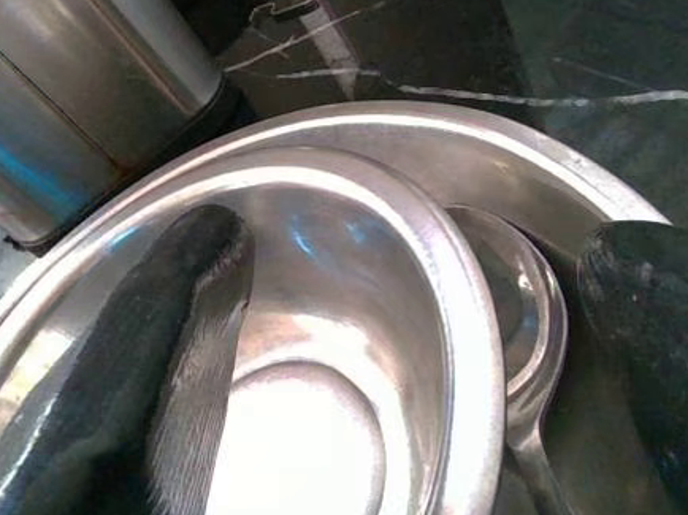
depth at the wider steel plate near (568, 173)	122 mm
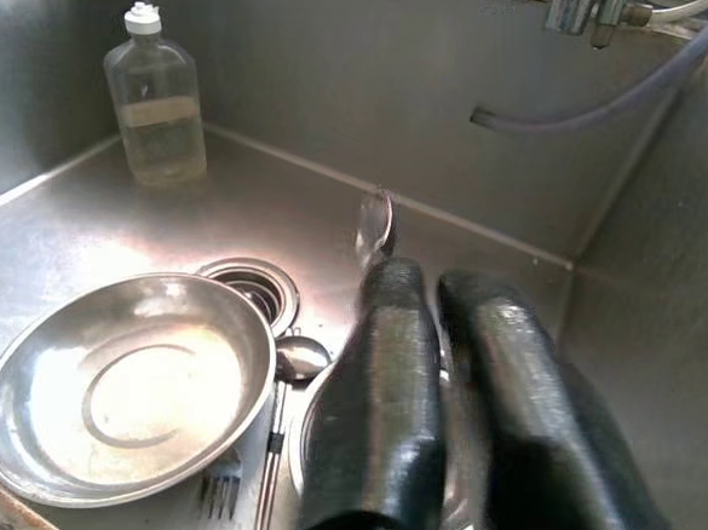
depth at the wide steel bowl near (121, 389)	362 mm
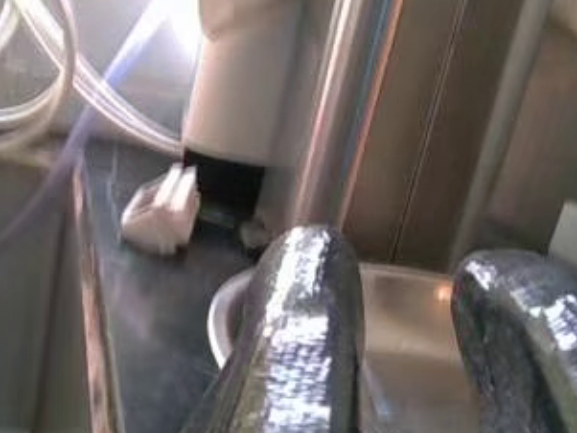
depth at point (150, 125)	529 mm
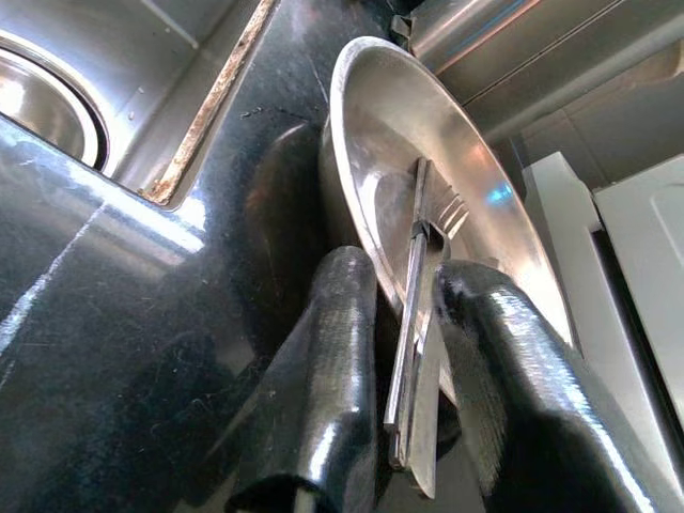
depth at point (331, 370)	61 mm
